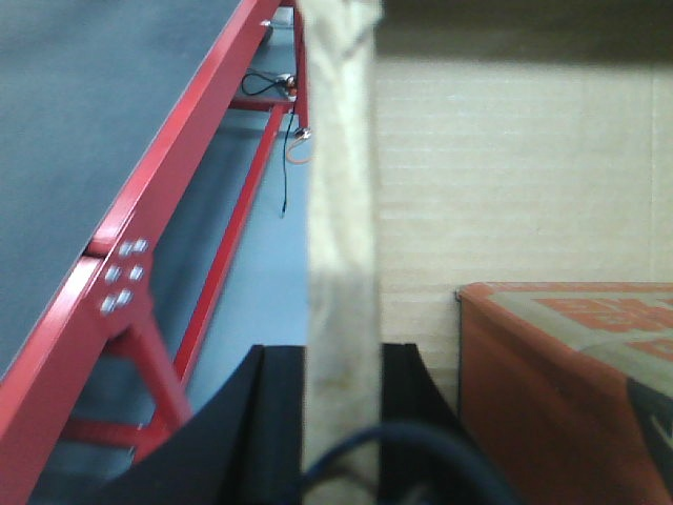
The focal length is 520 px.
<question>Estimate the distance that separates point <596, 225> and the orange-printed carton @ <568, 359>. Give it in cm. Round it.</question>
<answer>10 cm.</answer>
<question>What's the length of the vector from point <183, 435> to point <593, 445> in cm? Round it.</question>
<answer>16 cm.</answer>
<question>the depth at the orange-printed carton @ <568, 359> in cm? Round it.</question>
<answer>19 cm.</answer>
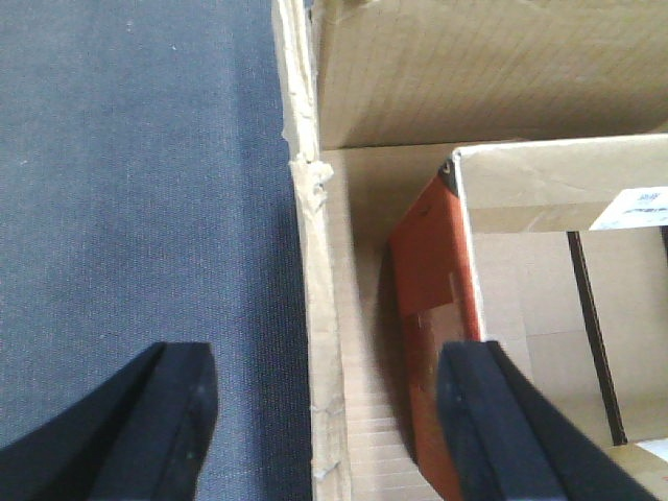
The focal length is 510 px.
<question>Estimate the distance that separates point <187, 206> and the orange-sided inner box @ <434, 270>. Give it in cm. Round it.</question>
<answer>19 cm.</answer>
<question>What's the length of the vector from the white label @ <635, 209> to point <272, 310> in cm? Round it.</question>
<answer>21 cm.</answer>
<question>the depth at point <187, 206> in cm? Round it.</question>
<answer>34 cm.</answer>
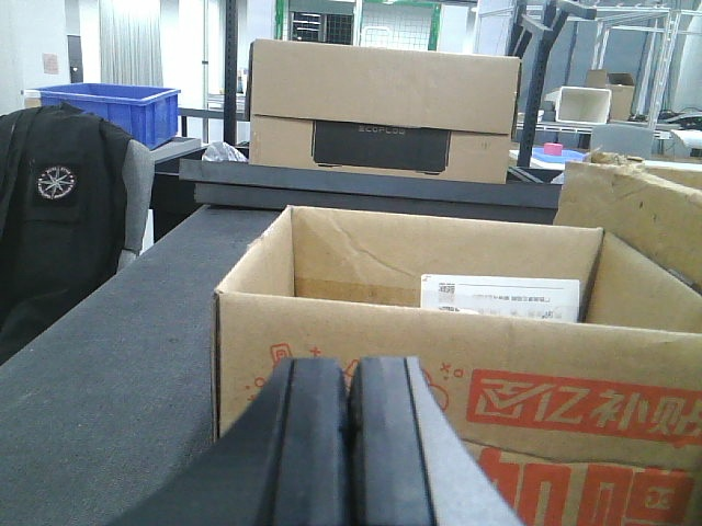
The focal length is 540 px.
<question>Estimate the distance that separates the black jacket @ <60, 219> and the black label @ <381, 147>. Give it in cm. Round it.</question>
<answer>65 cm.</answer>
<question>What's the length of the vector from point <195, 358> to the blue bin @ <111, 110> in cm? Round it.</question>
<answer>130 cm.</answer>
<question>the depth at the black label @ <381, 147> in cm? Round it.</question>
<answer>99 cm.</answer>
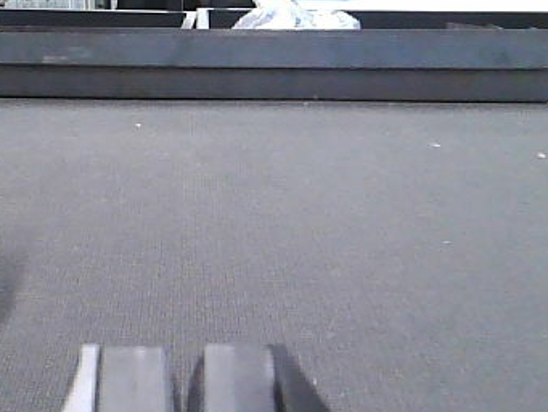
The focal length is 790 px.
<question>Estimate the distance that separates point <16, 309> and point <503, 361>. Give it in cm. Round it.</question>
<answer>27 cm.</answer>
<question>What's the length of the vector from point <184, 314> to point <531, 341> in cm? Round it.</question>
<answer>19 cm.</answer>
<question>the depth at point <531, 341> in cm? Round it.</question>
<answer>47 cm.</answer>
